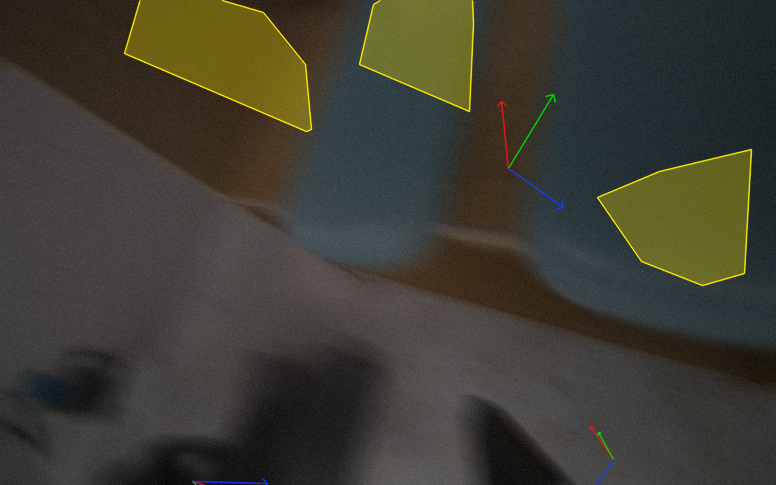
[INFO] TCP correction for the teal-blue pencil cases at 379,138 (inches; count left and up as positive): (+0, +3)
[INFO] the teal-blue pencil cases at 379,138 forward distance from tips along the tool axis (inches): 2
